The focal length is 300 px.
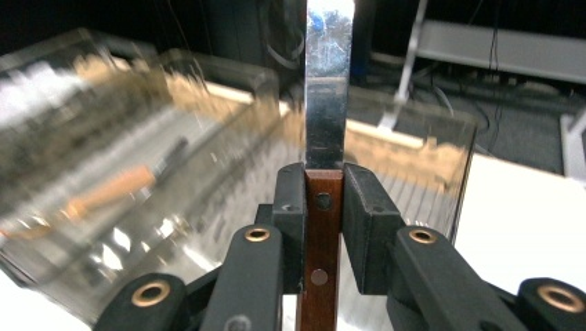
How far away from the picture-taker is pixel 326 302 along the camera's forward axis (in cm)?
9.4

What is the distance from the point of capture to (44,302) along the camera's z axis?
0.232 meters

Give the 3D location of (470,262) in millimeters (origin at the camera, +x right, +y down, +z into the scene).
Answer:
(147, 80, 246)

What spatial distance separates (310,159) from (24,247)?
0.312 m

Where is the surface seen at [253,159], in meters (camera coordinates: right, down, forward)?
(-0.032, -0.005, 0.247)

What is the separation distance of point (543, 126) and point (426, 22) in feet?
2.567

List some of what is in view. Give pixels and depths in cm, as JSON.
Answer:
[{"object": "knife", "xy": [328, 90], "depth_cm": 8.7}]

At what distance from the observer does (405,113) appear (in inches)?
10.93

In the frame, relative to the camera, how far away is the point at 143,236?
0.216 metres

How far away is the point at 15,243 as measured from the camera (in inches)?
10.70

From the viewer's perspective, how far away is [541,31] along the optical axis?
4.811ft

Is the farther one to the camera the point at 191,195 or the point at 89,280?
the point at 191,195

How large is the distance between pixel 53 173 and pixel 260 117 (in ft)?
0.694

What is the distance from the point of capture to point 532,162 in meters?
1.291

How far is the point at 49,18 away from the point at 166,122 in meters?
0.798

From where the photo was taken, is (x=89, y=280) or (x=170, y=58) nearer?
(x=89, y=280)

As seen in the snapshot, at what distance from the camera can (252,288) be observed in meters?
0.053
